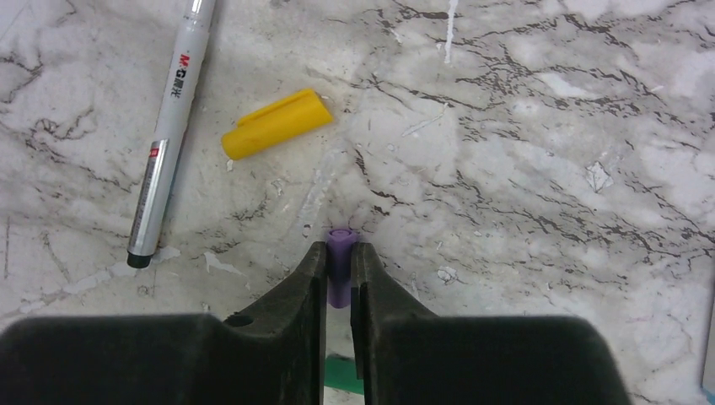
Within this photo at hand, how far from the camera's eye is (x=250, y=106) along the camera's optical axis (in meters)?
0.14

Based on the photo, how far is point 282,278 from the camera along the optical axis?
158 millimetres

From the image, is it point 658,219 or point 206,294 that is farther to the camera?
point 206,294

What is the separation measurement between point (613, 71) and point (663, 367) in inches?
5.02

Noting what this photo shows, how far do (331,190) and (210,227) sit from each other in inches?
2.16

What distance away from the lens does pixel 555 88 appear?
13.0 centimetres

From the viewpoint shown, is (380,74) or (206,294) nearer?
(380,74)

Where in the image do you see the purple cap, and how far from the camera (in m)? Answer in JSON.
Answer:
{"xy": [339, 240], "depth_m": 0.142}

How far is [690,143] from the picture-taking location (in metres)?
0.13

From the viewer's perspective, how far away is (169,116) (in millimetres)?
134

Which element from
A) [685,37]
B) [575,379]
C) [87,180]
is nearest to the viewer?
[575,379]

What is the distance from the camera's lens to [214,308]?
6.49 inches

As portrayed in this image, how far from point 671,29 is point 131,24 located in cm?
19.2

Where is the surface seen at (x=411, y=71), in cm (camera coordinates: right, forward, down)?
(1.9, 13.2, -4.8)

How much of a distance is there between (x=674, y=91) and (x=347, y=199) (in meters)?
0.12

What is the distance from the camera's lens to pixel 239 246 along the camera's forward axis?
15.6 cm

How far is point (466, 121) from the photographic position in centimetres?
13.5

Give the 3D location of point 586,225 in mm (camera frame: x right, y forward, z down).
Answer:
(89, 142, 8)
